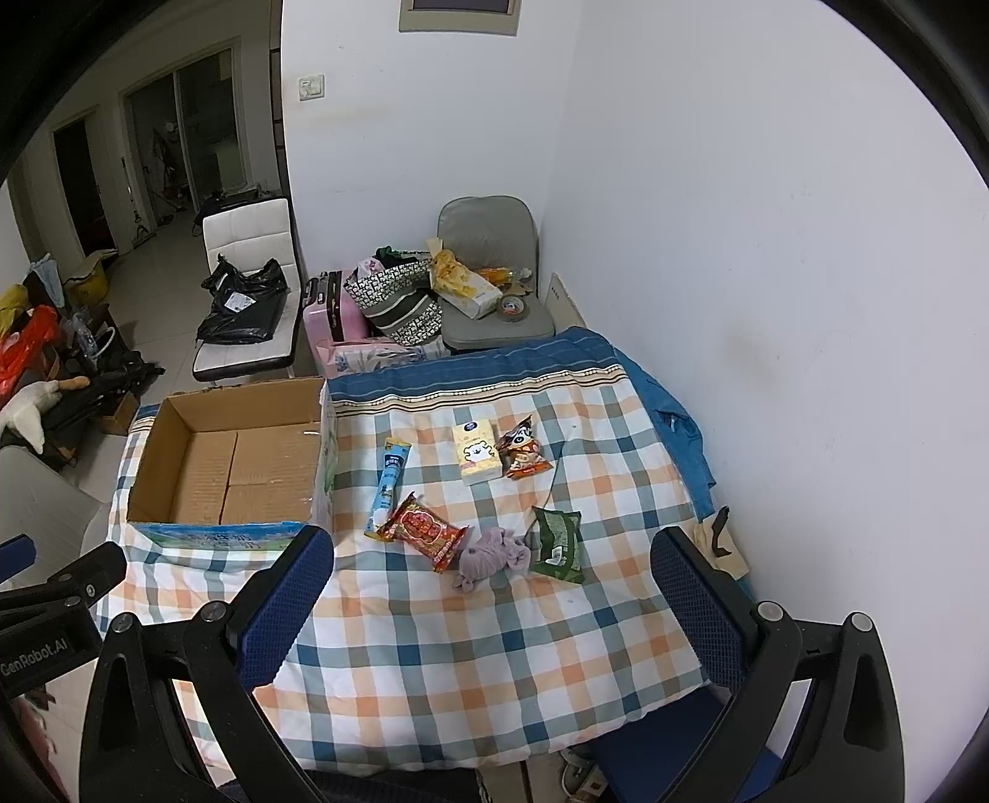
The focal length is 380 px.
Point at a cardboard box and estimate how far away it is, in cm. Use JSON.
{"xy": [238, 467], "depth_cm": 55.6}
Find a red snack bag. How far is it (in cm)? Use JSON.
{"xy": [413, 522], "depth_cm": 52.3}
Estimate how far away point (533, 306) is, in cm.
140.7
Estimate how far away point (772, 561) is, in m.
0.479
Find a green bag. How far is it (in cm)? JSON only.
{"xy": [561, 547], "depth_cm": 51.1}
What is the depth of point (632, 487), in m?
0.612
